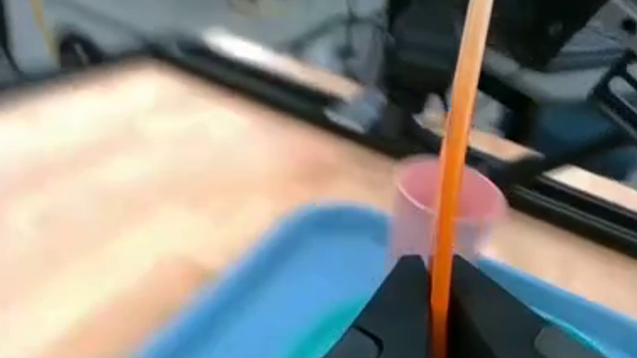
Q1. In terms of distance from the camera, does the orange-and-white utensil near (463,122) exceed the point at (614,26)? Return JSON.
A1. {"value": false}

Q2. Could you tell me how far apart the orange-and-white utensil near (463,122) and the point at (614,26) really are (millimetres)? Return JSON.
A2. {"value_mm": 131}

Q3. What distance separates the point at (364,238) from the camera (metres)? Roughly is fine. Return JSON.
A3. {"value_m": 0.51}

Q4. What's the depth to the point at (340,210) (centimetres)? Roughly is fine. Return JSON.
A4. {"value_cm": 51}

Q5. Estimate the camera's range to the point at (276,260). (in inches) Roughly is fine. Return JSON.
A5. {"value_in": 18}

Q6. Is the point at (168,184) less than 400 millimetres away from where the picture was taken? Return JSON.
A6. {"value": false}

